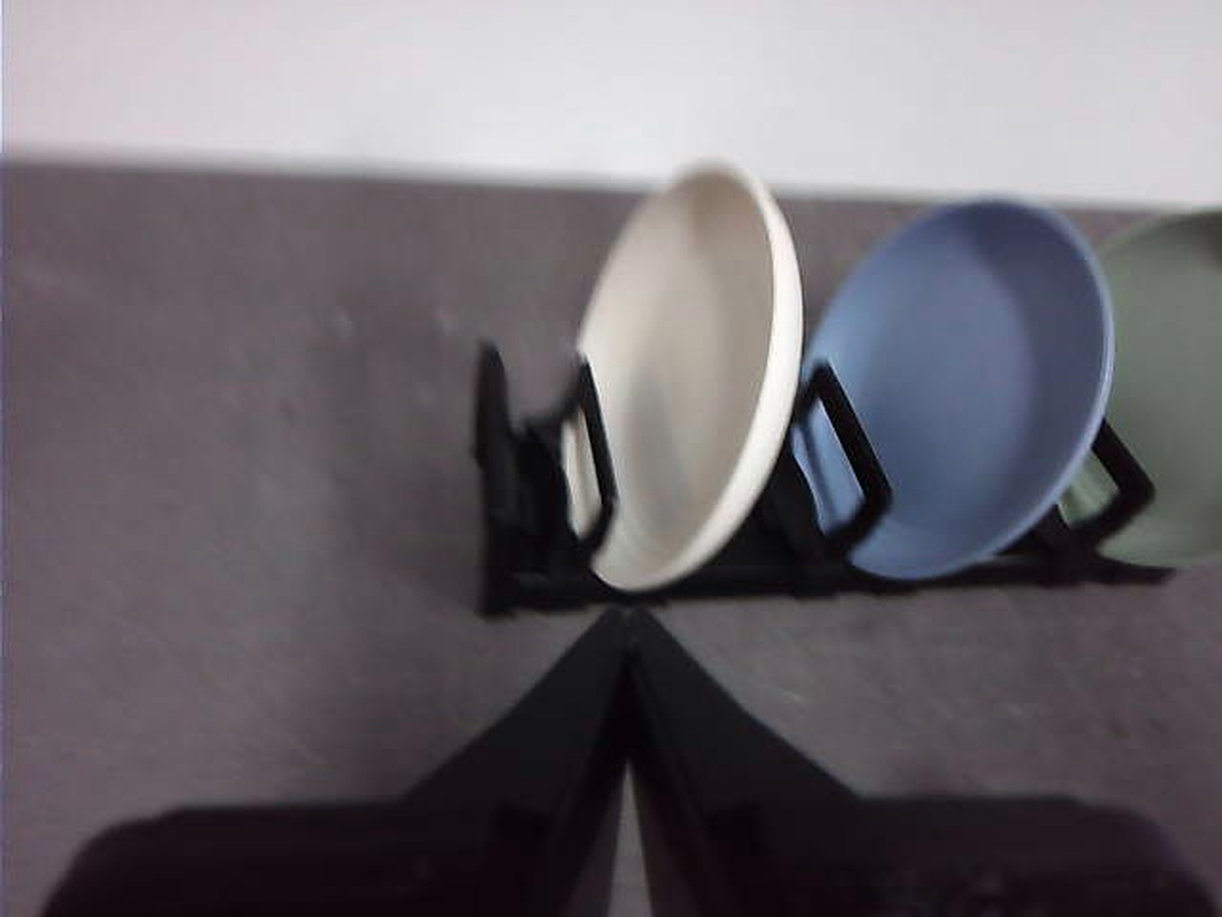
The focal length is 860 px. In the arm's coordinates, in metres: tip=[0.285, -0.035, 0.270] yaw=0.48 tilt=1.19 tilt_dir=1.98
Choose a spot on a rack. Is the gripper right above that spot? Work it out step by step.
Rack: pixel (512, 495)
Going straight down, the gripper lands: below the image
Offset right in the image ≈ -0.022 m
Offset up in the image ≈ 0.229 m
Image right, in the arm's axes = (cos(yaw), sin(yaw)) = (cos(0.48), sin(0.48)) = (0.887, 0.462)
Image up, in the arm's axes = (-sin(yaw), cos(yaw)) = (-0.462, 0.887)
Move = offset right * image right + offset up * image up = -0.022 * (0.887, 0.462) + 0.229 * (-0.462, 0.887) = (-0.125, 0.193) m
New position = tip + move = (0.285, -0.035) + (-0.125, 0.193) = (0.160, 0.158) m
Distance to move = sqrt((-0.125)^2 + 0.193^2) = 0.230 m
Lined up (within 0.02 m)? 0.230 >= 0.02, so no
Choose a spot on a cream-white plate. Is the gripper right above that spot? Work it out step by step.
Cream-white plate: pixel (694, 373)
Going straight down, the gripper lands: below the image
Offset right in the image ≈ 0.059 m
Offset up in the image ≈ 0.271 m
Image right, in the arm's axes = (cos(yaw), sin(yaw)) = (cos(0.48), sin(0.48)) = (0.887, 0.462)
Image up, in the arm's axes = (-sin(yaw), cos(yaw)) = (-0.462, 0.887)
Move = offset right * image right + offset up * image up = 0.059 * (0.887, 0.462) + 0.271 * (-0.462, 0.887) = (-0.073, 0.268) m
New position = tip + move = (0.285, -0.035) + (-0.073, 0.268) = (0.212, 0.233) m
Distance to move = sqrt((-0.073)^2 + 0.268^2) = 0.278 m
Lined up (within 0.02 m)? 0.278 >= 0.02, so no
